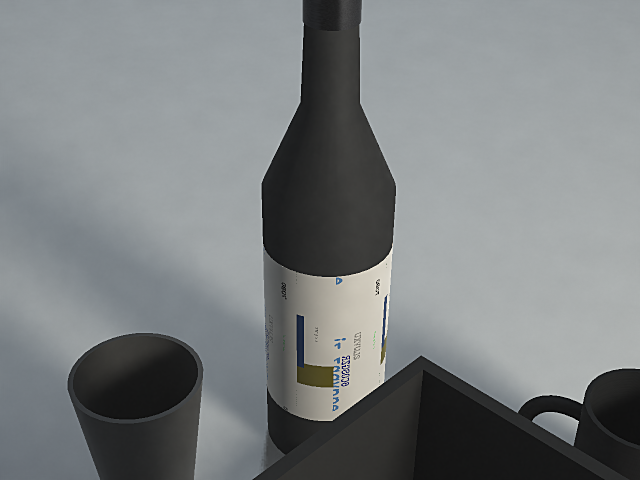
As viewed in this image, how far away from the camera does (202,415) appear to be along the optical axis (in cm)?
65.8

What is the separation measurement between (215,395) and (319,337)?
0.14m

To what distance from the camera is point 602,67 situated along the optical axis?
1142mm

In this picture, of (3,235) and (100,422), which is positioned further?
(3,235)

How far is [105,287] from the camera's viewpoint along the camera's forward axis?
2.546 feet

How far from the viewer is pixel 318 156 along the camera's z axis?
0.51 m

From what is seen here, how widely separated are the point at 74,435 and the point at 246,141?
41.9cm

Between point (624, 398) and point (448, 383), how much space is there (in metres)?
0.26

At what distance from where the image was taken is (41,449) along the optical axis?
631 mm

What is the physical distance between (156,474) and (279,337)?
0.10 meters

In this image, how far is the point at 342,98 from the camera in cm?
50.2

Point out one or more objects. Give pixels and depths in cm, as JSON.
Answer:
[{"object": "cup", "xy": [139, 392], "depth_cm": 60.0}, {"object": "mug", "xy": [611, 410], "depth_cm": 59.1}]

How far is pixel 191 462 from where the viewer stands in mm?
578

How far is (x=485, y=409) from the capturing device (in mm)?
354

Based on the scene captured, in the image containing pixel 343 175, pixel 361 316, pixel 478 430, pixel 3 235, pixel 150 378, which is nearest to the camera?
pixel 478 430

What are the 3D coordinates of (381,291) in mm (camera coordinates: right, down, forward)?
(36, 30, 563)

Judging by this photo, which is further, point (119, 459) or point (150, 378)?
point (150, 378)

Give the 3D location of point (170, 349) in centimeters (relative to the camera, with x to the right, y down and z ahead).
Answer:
(-9.0, 6.6, 58.2)
